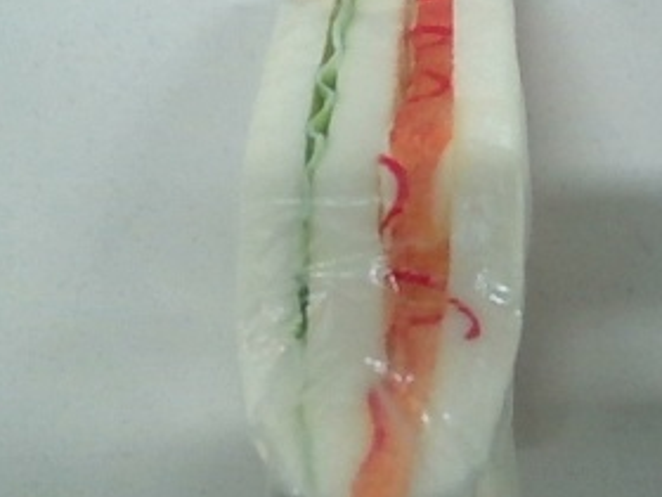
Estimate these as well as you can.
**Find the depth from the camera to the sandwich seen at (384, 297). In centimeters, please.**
13.6 centimeters

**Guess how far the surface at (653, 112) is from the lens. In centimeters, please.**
21.3 centimeters

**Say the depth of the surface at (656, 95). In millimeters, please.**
213 millimeters

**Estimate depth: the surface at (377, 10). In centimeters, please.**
17.2 centimeters

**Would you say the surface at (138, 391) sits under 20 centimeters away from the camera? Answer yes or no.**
No

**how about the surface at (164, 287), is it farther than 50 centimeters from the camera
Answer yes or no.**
No

